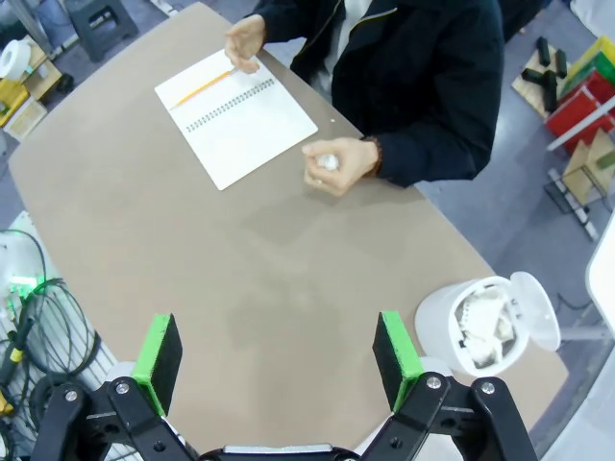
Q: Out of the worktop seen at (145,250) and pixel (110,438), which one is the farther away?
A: the worktop seen at (145,250)
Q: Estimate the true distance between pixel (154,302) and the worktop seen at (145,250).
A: 90 mm
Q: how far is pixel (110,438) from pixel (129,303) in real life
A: 519 mm
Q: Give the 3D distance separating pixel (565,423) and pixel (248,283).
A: 1892 mm
